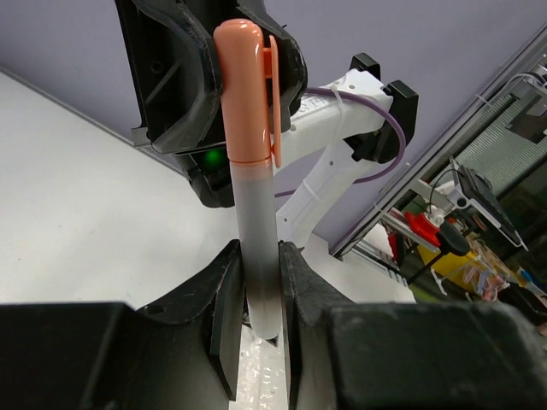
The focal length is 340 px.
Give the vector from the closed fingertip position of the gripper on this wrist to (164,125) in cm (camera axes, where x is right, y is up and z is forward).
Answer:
(-4.9, 5.7, 1.4)

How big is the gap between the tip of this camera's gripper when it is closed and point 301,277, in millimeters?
53

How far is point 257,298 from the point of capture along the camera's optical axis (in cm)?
13.2

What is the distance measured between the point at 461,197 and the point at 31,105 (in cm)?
92.1

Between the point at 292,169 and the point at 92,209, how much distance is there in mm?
464

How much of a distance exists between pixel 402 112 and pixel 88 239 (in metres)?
0.487

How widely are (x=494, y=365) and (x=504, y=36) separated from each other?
82.3cm

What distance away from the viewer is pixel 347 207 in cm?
87.8

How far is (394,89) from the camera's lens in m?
0.374

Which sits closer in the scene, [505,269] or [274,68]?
[274,68]

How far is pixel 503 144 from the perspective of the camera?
2632mm

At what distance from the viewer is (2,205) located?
0.474 meters

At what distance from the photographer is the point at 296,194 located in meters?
0.534

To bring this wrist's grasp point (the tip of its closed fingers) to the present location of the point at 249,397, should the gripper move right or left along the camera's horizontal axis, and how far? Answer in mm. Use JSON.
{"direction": "left", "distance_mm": 31}

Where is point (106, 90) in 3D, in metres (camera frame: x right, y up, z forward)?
(-0.390, 0.273, 0.762)

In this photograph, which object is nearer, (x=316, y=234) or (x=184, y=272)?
(x=184, y=272)

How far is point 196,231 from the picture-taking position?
0.679 metres

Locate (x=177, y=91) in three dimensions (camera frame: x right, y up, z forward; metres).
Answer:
(-0.044, 0.052, 0.147)

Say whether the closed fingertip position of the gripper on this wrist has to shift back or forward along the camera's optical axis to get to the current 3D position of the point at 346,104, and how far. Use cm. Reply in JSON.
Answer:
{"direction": "forward", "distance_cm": 21.4}

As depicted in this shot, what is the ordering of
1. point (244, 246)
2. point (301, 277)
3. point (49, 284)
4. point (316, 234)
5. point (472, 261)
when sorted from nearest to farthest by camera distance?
point (301, 277), point (244, 246), point (49, 284), point (316, 234), point (472, 261)

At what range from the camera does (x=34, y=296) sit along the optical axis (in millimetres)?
411

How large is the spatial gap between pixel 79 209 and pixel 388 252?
0.882 meters

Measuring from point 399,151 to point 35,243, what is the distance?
51.8 cm

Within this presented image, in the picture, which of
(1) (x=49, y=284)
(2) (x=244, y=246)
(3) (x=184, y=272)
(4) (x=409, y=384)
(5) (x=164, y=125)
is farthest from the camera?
(3) (x=184, y=272)

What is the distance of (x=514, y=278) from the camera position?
2700 millimetres

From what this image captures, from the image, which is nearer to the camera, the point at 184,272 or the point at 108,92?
the point at 184,272

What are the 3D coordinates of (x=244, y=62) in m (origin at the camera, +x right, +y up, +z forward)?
(-0.010, 0.044, 0.100)
